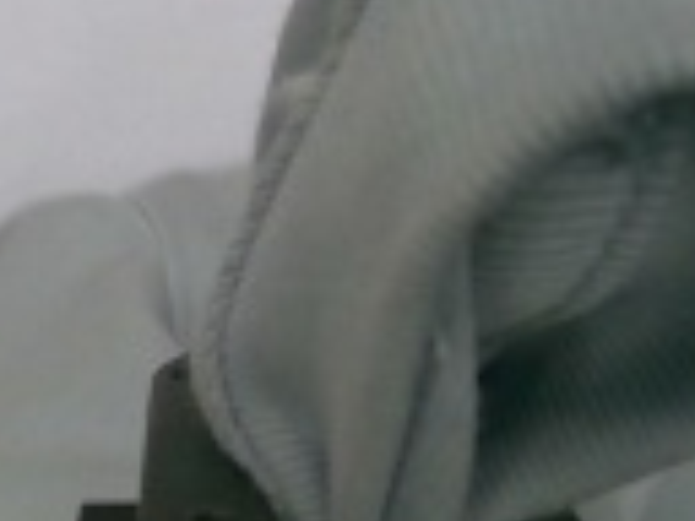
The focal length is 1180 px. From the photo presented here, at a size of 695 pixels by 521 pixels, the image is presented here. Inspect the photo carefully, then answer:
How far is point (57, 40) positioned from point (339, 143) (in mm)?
237

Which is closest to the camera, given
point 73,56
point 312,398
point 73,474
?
point 312,398

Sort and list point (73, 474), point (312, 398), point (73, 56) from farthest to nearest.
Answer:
point (73, 56) > point (73, 474) > point (312, 398)

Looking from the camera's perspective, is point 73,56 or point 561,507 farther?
point 73,56

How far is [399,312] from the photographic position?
0.071 m

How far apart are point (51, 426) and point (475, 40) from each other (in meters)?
0.202

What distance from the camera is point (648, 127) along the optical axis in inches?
2.83

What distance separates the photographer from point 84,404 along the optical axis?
25.4cm

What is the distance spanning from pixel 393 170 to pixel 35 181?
0.225 metres

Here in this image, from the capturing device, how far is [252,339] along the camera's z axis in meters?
0.085

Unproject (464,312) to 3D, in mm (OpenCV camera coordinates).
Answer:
(7, 3, 77)

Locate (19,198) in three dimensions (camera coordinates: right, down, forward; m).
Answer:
(-0.080, -0.015, 0.280)

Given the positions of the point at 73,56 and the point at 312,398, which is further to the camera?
the point at 73,56

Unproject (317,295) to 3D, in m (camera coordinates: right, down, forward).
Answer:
(-0.002, 0.002, 0.078)

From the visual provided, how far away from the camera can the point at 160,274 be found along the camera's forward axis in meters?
0.270

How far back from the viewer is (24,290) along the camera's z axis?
267 millimetres

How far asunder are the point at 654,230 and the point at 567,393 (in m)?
0.014

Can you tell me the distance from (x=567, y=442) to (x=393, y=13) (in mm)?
33

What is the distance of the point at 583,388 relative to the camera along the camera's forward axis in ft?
0.276

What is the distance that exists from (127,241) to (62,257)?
16 mm

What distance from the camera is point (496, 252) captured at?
77 mm

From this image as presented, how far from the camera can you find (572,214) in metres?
0.076
